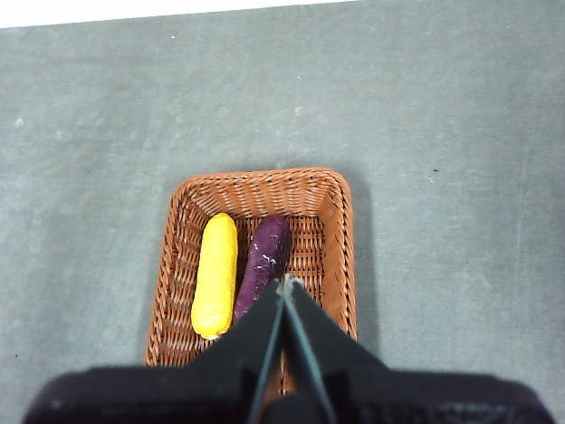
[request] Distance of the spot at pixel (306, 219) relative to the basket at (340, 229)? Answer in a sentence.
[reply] Taking depth into account, the basket at (340, 229) and the spot at pixel (306, 219) are 0.073 m apart.
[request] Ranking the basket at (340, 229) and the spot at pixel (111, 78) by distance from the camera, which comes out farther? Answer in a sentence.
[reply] Of the basket at (340, 229) and the spot at pixel (111, 78), the camera is farther from the spot at pixel (111, 78).
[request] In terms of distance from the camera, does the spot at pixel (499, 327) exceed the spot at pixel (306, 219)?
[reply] no
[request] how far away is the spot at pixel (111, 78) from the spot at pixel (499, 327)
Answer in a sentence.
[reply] The 3D distance between the spot at pixel (499, 327) and the spot at pixel (111, 78) comes to 0.595 m.
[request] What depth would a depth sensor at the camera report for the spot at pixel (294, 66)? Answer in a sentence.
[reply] The distance between the lens and the spot at pixel (294, 66) is 0.566 m.
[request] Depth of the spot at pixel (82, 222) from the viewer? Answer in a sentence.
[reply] The distance from the camera to the spot at pixel (82, 222) is 0.518 m.
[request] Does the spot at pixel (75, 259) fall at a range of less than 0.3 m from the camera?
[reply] no
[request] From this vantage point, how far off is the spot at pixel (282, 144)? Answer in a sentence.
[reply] The camera's distance to the spot at pixel (282, 144) comes out to 0.519 m.
